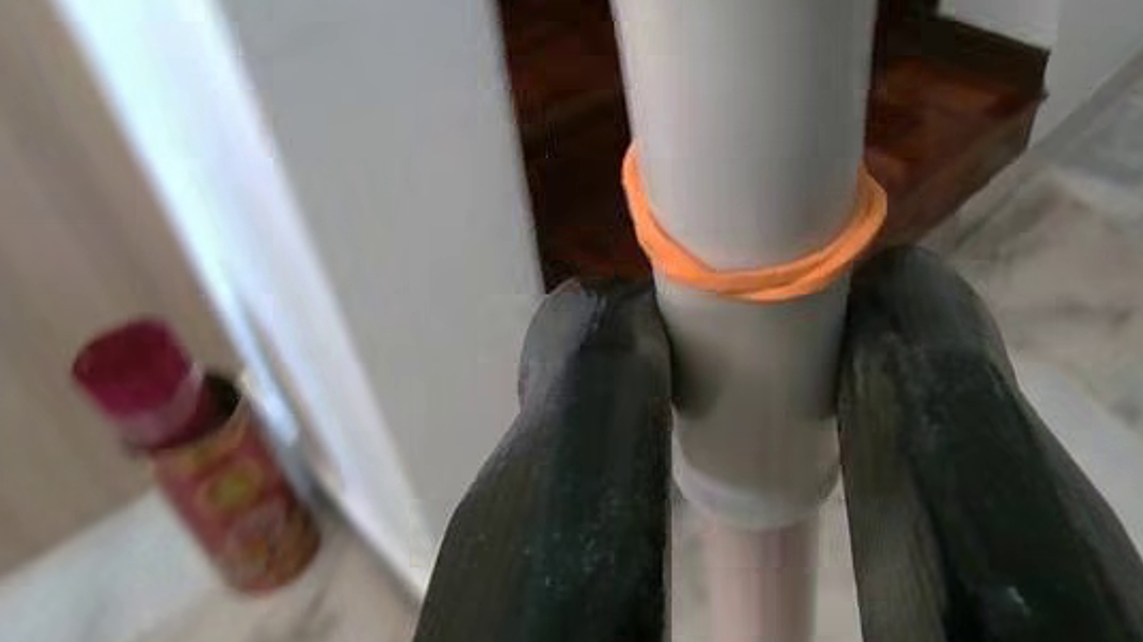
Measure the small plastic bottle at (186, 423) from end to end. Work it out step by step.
True size ≈ 30.7 cm
Edge pixels: (115, 329), (298, 573)
Size in pixels = √((298 - 115)² + (573 - 329)²) = 305 px
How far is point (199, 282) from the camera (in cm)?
94.2
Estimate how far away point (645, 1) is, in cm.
6.4
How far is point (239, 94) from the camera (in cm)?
43.8
